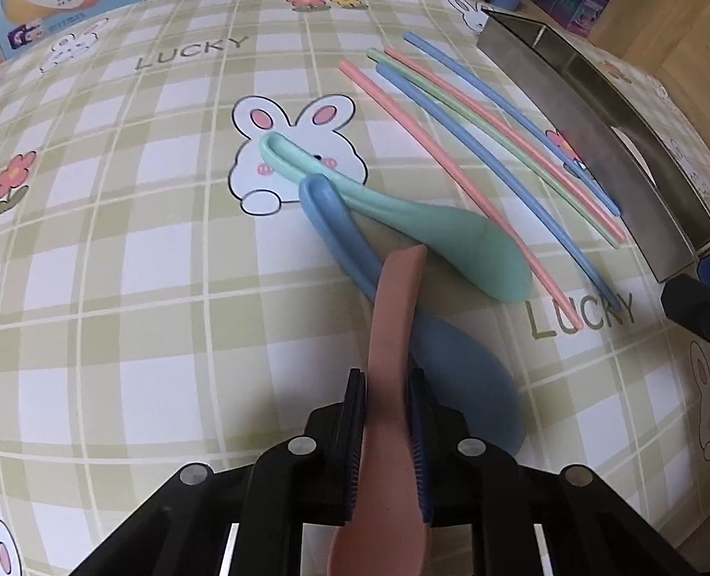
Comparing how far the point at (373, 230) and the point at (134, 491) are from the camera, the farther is the point at (373, 230).
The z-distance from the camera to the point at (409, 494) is four inches.
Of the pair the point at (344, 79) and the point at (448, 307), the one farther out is the point at (344, 79).
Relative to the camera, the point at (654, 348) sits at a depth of six inches.
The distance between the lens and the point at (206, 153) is seven inches.
